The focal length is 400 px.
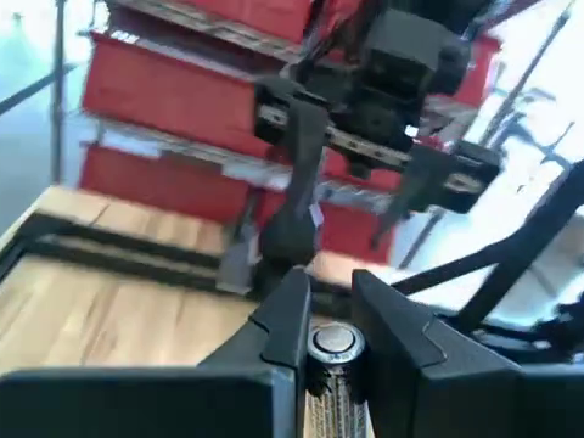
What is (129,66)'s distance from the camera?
3.407 feet

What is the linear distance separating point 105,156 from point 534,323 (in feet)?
3.820

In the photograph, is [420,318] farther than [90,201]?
No

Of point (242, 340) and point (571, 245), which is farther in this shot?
point (571, 245)

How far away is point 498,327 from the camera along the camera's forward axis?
71.6cm

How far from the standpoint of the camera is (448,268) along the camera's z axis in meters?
0.598

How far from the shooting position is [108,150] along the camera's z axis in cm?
114.1

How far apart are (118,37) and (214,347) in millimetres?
863

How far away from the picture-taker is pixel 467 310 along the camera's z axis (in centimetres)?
66.9

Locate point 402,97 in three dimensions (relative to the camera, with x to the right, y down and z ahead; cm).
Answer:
(8.2, -9.0, 29.2)

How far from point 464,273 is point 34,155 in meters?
2.014

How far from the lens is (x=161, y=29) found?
3.302ft

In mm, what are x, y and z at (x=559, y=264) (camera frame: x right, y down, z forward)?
(1857, 317, 2693)

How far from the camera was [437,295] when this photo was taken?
74.7cm

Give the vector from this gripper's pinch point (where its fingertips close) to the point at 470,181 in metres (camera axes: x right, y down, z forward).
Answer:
(0.134, -0.050, 0.209)

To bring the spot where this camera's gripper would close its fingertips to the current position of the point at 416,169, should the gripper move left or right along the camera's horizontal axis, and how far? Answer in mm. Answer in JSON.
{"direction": "right", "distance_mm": 89}

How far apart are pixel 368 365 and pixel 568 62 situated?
341.5cm

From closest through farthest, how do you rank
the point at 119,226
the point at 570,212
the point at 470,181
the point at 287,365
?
1. the point at 287,365
2. the point at 470,181
3. the point at 570,212
4. the point at 119,226

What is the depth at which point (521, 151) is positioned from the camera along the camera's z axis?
2.950 metres

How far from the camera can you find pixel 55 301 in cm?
49.8

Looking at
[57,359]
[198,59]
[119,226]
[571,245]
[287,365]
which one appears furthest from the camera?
[571,245]

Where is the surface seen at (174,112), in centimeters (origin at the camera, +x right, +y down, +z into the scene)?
(-32.3, -29.3, 109.0)

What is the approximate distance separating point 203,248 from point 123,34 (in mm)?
680

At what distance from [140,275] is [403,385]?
0.566 m

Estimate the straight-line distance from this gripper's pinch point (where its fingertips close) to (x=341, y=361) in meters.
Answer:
0.026

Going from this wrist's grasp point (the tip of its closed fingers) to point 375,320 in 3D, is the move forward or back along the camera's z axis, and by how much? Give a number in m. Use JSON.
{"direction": "back", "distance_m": 0.030}

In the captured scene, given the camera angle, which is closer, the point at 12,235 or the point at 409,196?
the point at 409,196
